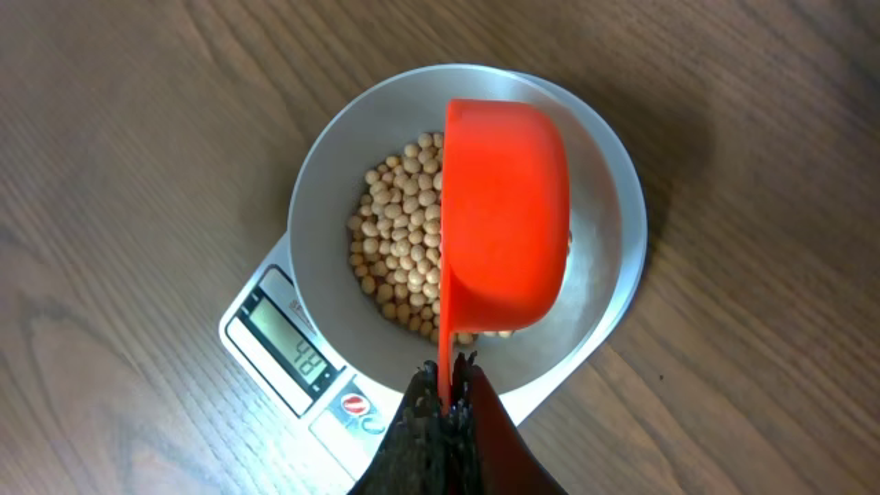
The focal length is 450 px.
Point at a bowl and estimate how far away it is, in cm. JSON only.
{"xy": [399, 110], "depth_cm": 17.4}
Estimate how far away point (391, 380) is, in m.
0.16
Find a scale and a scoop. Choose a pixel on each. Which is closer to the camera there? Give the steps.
Scale: pixel (340, 406), depth ~ 23.3 cm
Scoop: pixel (505, 165), depth ~ 9.2 cm
Comparison: 9.2 < 23.3
Closer: scoop
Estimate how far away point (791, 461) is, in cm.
20.3
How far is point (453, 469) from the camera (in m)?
0.06
